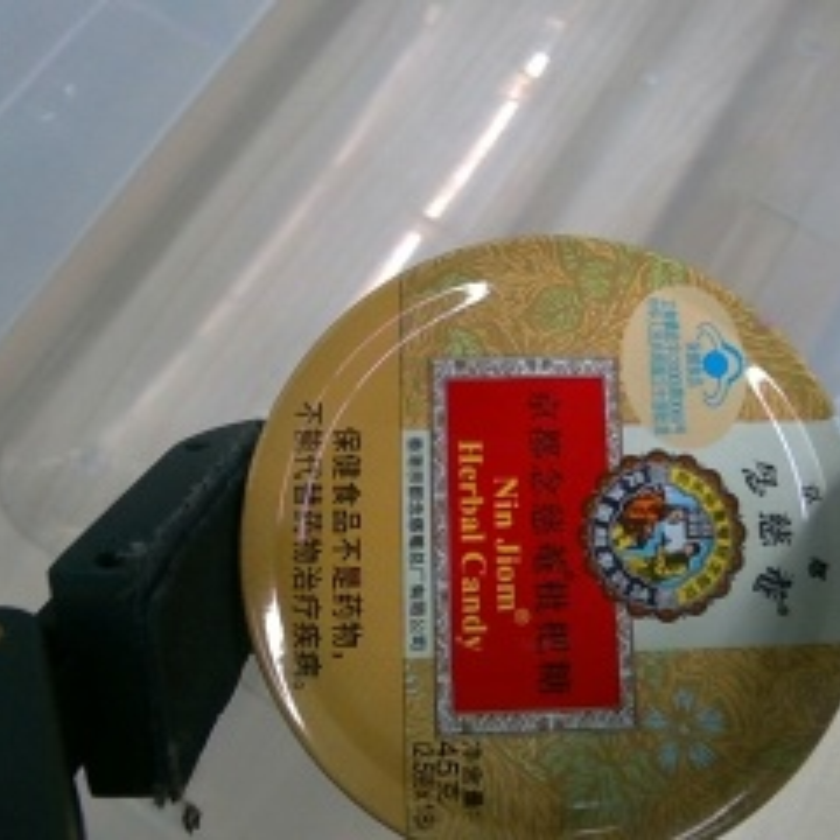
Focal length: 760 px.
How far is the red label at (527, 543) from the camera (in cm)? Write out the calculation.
Real span ≈ 3.4 cm
Opposite edges: (519, 379), (537, 708)
Span in pixels = √((537 − 519)² + (708 − 379)²) = 329 px
Depth = focal length × real span / span in pixels = 760 × 3.4 / 329 = 7.9 cm
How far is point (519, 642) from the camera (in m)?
0.077
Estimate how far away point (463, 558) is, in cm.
7.9
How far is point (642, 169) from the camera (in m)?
0.254
